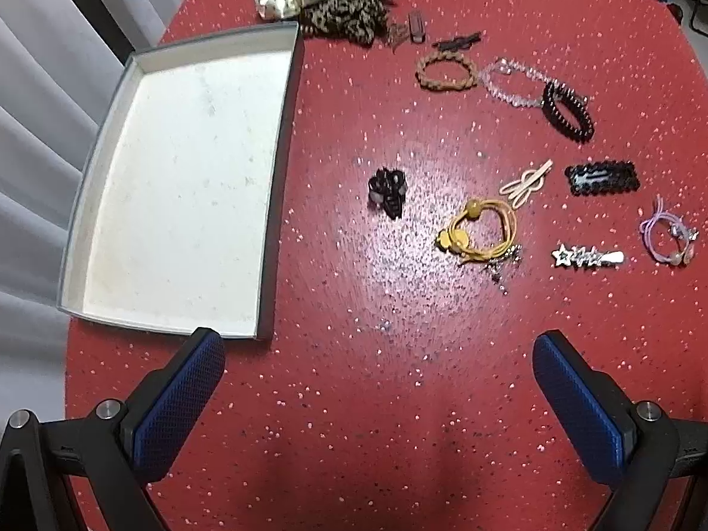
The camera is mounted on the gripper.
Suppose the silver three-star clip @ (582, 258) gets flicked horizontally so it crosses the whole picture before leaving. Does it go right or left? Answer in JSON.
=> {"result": "left"}
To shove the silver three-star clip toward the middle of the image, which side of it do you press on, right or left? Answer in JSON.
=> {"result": "right"}
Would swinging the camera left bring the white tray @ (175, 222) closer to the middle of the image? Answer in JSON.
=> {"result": "yes"}
